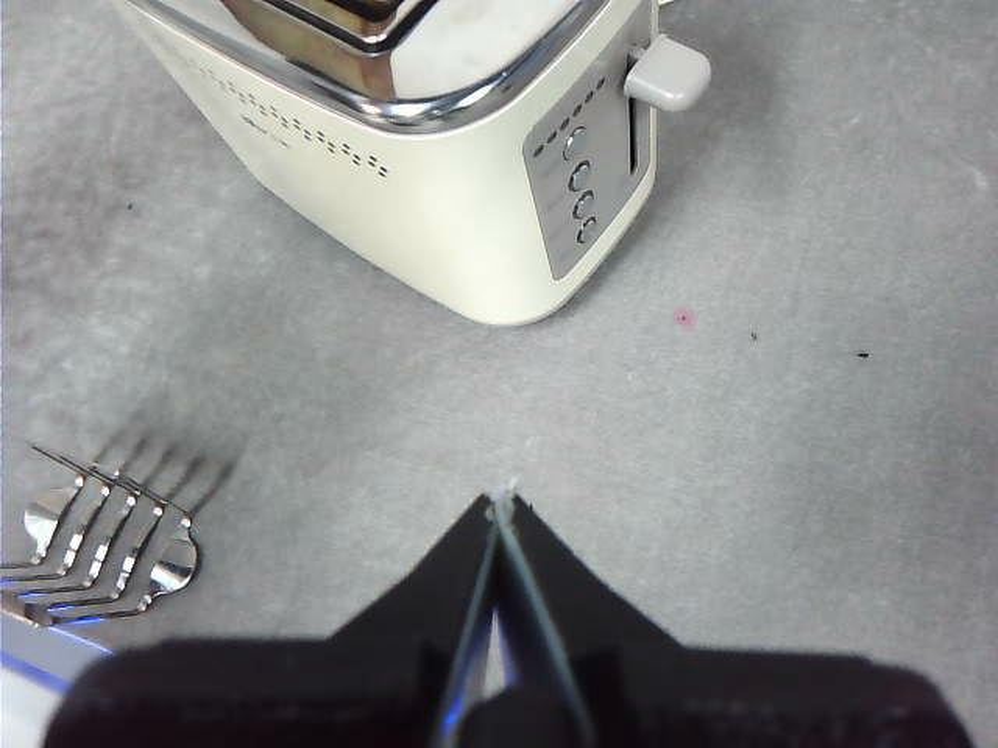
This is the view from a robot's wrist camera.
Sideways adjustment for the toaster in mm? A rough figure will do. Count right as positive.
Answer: -7
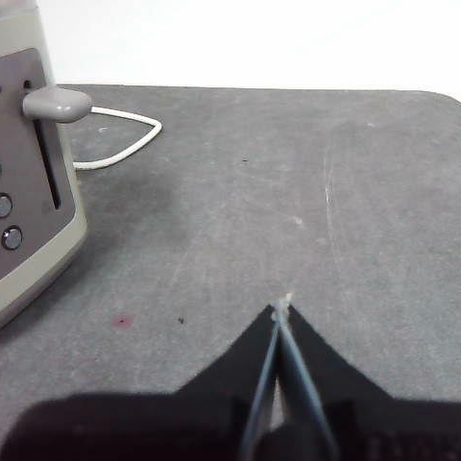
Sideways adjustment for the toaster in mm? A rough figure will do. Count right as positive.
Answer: -151
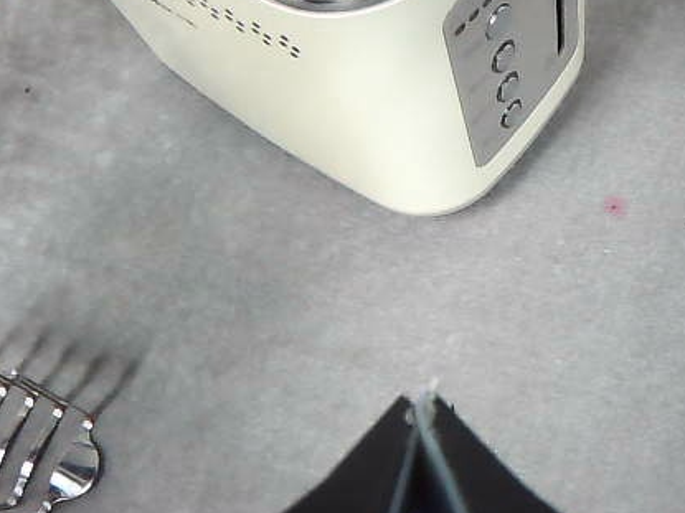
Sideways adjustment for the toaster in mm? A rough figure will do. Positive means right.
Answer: -16
